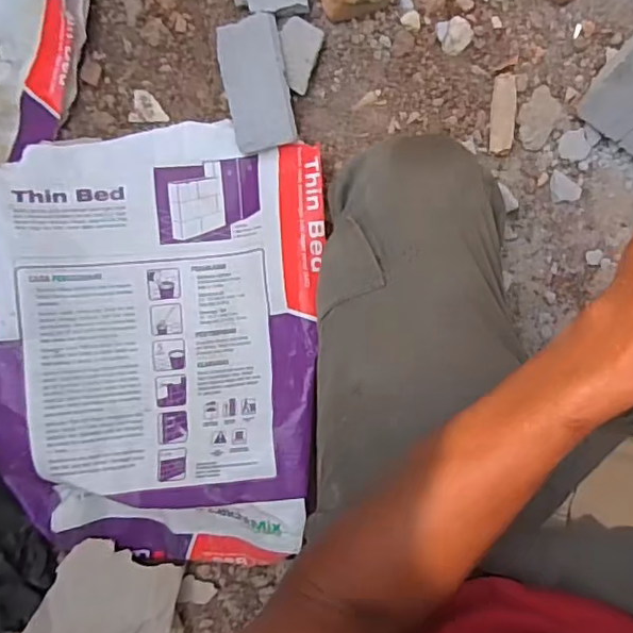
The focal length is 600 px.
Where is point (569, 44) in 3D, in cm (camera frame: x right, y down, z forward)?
(31.4, -33.5, 69.7)

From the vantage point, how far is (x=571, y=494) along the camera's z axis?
1.407 feet

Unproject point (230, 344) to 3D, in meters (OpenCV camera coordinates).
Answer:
(-0.097, 0.033, 0.730)

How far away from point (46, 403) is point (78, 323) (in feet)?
0.312

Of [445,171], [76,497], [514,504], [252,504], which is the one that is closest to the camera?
[514,504]

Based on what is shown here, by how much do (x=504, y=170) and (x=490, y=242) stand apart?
291mm

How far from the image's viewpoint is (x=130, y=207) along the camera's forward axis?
0.742 m

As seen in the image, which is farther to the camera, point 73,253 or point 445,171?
point 73,253

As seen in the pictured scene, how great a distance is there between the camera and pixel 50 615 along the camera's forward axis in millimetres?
775

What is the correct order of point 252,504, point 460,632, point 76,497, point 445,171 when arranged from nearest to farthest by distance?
1. point 460,632
2. point 445,171
3. point 252,504
4. point 76,497

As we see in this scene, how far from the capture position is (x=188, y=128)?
754mm

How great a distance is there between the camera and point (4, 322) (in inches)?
28.22

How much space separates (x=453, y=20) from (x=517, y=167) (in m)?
0.191

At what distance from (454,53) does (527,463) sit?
589 mm

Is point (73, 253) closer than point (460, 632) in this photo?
No

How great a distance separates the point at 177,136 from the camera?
749mm

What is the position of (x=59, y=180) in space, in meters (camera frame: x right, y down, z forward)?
(-0.290, -0.157, 0.736)

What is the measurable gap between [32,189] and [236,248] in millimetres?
234

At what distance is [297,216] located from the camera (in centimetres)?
70.2

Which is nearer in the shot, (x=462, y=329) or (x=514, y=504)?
(x=514, y=504)

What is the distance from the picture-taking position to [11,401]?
734mm

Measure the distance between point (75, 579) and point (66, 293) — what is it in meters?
0.349

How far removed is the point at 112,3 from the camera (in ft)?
2.460
